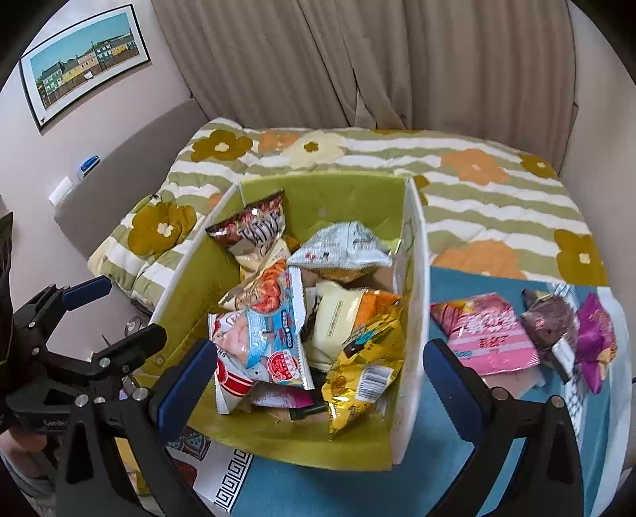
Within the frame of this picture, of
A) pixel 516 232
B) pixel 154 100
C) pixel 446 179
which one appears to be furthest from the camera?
pixel 154 100

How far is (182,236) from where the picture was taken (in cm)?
70.6

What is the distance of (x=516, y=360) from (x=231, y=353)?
0.271 metres

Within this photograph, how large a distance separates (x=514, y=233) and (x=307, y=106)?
107.4 cm

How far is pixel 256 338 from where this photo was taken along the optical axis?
20.0cm

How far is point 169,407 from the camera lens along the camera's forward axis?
61 millimetres

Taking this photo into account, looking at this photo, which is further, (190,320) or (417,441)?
(190,320)

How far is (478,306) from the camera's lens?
0.649 ft

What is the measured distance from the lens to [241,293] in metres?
0.237

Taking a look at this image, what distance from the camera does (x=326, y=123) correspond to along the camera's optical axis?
106.8 centimetres

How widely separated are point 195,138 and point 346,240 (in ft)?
3.517

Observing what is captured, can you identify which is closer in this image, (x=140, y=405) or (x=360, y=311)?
(x=140, y=405)

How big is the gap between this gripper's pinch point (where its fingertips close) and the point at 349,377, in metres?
0.060

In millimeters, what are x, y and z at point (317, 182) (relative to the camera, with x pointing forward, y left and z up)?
(288, 0, 111)

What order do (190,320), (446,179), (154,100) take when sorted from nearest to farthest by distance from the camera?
(190,320) → (446,179) → (154,100)

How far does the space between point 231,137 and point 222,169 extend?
25.2cm

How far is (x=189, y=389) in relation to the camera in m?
0.077

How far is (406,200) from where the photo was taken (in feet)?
0.845

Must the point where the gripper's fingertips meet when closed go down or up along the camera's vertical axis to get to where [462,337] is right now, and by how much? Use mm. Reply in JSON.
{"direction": "down", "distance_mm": 24}

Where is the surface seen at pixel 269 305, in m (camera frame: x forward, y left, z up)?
(0.216, 0.044, -0.030)

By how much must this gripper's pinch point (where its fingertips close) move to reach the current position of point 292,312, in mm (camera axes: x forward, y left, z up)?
(76, 22, 2)

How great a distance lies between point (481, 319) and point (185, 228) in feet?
2.680

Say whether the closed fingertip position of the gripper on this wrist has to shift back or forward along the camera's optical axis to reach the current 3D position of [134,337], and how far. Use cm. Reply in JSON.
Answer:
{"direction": "back", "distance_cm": 2.0}

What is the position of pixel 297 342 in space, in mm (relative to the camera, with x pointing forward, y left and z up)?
(190, 16, -56)

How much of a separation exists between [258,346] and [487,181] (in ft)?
2.712

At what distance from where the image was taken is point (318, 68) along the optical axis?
32.55 inches
